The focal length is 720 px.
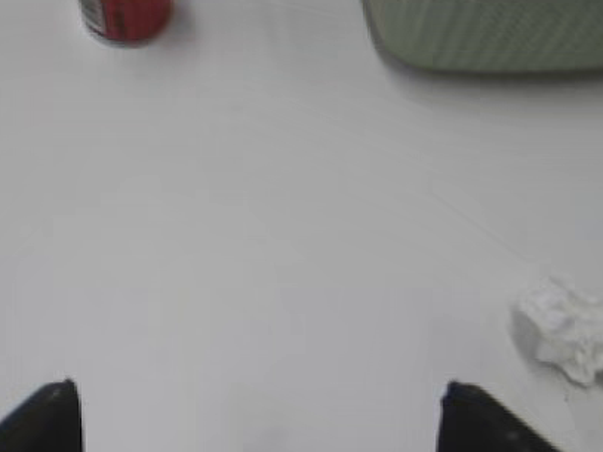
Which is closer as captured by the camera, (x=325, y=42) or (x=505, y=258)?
(x=505, y=258)

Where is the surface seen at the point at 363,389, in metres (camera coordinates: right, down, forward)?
(0.030, 0.080, 0.358)

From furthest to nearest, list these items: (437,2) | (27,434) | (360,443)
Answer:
(437,2), (360,443), (27,434)

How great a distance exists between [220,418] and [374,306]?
99 mm

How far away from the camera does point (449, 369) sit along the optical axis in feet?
1.205

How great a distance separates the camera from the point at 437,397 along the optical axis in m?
0.359

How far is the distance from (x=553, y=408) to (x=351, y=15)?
27.5 cm

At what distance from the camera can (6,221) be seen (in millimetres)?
389

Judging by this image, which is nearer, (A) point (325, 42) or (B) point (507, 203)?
(B) point (507, 203)

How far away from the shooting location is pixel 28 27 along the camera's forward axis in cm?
46.3

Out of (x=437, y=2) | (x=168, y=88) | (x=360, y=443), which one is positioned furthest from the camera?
(x=168, y=88)

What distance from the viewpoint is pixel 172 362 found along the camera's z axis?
35.6 cm

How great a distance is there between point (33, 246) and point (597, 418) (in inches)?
11.73

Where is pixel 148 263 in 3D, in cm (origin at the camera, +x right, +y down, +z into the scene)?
(-8.2, 2.0, 38.4)

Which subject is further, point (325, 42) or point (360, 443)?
point (325, 42)

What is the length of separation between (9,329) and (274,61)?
230 mm

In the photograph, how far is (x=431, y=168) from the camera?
431 mm

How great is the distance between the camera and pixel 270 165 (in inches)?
16.64

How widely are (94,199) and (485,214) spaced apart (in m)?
0.219

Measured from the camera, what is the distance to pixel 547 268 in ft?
1.319

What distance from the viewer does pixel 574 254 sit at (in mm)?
409

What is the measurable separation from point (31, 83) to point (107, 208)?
0.105 meters

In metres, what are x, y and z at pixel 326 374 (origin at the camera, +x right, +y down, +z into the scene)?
(0.012, 0.073, 0.360)
